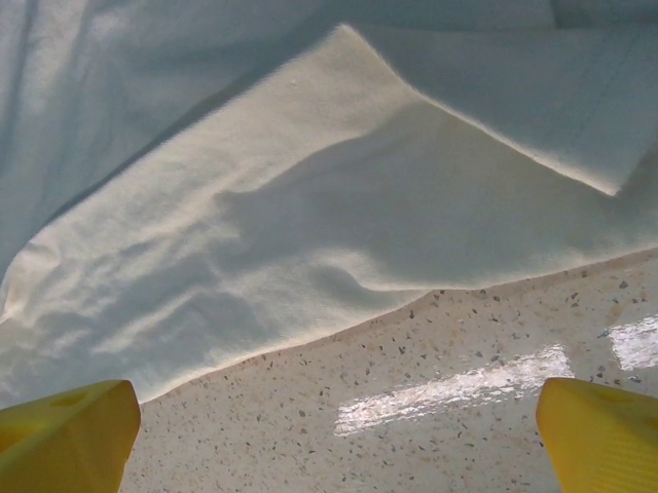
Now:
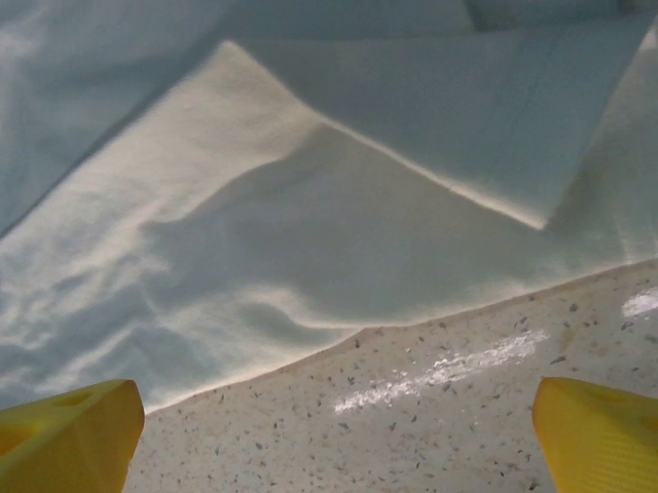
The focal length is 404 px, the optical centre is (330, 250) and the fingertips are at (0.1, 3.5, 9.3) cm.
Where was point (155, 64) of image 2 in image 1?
[251, 47]
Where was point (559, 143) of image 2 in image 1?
[638, 119]
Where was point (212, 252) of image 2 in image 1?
[283, 221]
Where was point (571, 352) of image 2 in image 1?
[617, 327]
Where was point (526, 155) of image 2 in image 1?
[606, 130]
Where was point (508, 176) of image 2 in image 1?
[589, 147]
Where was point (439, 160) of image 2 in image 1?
[527, 132]
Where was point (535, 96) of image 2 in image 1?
[616, 80]
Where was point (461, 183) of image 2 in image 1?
[544, 153]
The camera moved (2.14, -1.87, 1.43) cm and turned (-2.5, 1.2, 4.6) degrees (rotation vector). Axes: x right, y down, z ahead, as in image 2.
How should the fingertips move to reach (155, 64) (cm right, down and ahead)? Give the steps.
Match in image 1: (251, 47)
Lens distortion: small
Without the rotation = (251, 47) rotated by (2.5, -1.2, -4.6) degrees = (223, 31)
Parallax in x = 223 − 155 = 68 px
Pixels from centre = 223 − 330 = -107 px
Depth = (focal length × move right − pixels from centre × move ahead) ÷ parallax = (404 × 2.14 − (-107) × 1.43) ÷ 68 = (864.56 − (-153.01)) ÷ 68 = 1017.57 ÷ 68 = 15.0 cm
Right of the camera = (x − centre x) × depth ÷ focal length = (155 − 330) × 15.0 ÷ 404 = -6.5 cm
Down from the camera = (y − centre y) × depth ÷ focal length = (64 − 250) × 15.0 ÷ 404 = -6.9 cm
Offset = (right, down, depth) − fingertips = (-6.5, -6.9, 15.0) − (0.1, 3.5, 9.3) = (-6.6, -10.4, 5.7) cm
Between the fingers? no
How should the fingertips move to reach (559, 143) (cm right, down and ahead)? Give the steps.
Match in image 1: (638, 119)
Lens distortion: small
Without the rotation = (638, 119) rotated by (2.5, -1.2, -4.6) degrees = (618, 77)
Parallax in y = 77 − 143 = -66 px
Pixels from centre = 77 − 250 = -173 px
Depth = (focal length × move down − pixels from centre × move ahead) ÷ parallax = (404 × (-1.87) − (-173) × 1.43) ÷ (-66) = (-755.48 − (-247.39)) ÷ (-66) = -508.09 ÷ (-66) = 7.7 cm
Right of the camera = (x − centre x) × depth ÷ focal length = (559 − 330) × 7.7 ÷ 404 = 4.4 cm
Down from the camera = (y − centre y) × depth ÷ focal length = (143 − 250) × 7.7 ÷ 404 = -2.0 cm
Offset = (right, down, depth) − fingertips = (4.4, -2.0, 7.7) − (0.1, 3.5, 9.3) = (4.3, -5.5, -1.6) cm
Between the fingers? no
